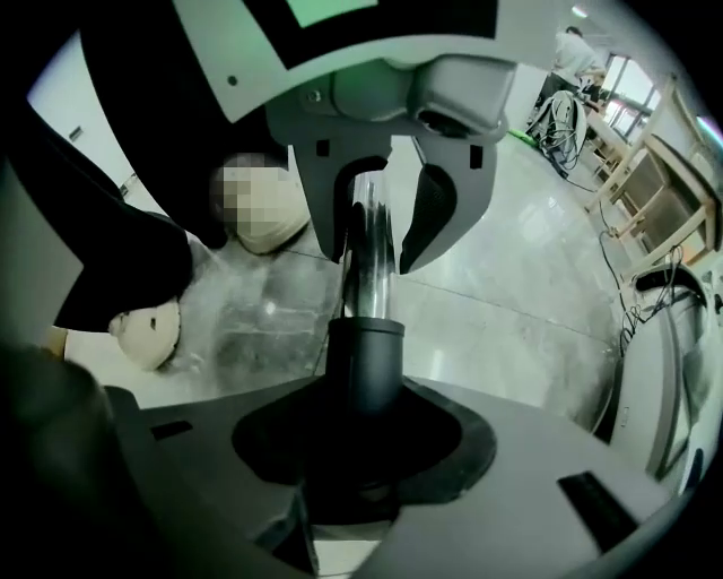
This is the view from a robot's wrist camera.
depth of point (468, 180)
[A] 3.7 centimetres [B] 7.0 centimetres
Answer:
[B] 7.0 centimetres
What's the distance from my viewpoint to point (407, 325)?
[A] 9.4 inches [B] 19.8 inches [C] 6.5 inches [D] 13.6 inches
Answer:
[C] 6.5 inches
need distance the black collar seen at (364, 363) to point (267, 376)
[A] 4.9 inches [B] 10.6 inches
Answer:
[A] 4.9 inches
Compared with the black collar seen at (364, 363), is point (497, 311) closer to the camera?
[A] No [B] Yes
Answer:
[A] No
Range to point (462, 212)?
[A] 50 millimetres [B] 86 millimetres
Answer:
[B] 86 millimetres
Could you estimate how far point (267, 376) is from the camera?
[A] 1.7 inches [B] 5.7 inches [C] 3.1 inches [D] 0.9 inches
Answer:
[B] 5.7 inches
